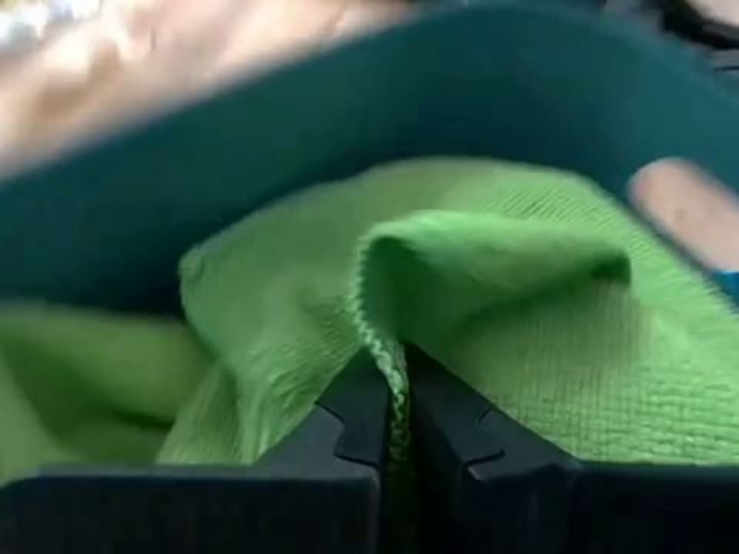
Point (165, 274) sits 5 in from the camera.
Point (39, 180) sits 4 in from the camera.
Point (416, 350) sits 4 in from the camera.
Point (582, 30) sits 6 in from the camera.
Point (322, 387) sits 4 in from the camera.
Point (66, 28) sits 11 in from the camera.
